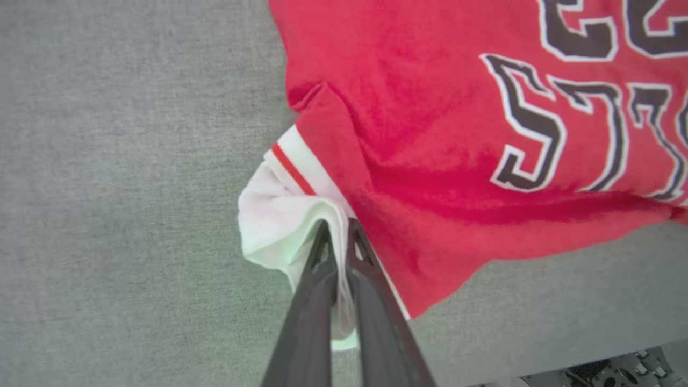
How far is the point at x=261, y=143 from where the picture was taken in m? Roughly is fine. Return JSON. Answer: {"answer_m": 0.12}
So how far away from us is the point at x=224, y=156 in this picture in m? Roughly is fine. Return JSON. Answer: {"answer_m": 0.12}
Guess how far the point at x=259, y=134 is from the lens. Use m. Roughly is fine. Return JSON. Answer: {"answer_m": 0.12}
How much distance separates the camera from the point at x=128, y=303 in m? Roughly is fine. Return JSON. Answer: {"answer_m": 0.13}
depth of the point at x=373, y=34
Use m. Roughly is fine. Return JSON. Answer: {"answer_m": 0.11}
